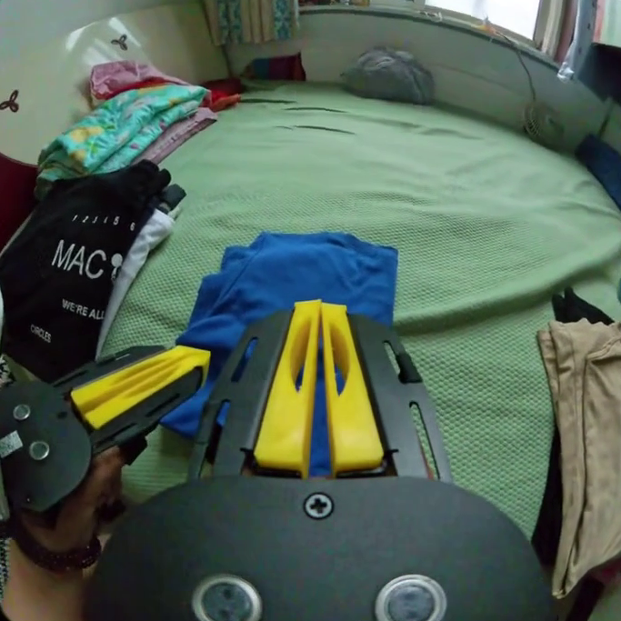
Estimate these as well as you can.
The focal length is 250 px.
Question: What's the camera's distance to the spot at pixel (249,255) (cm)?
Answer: About 35.1 centimeters

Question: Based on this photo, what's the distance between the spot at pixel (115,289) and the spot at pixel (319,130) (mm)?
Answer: About 702 millimeters

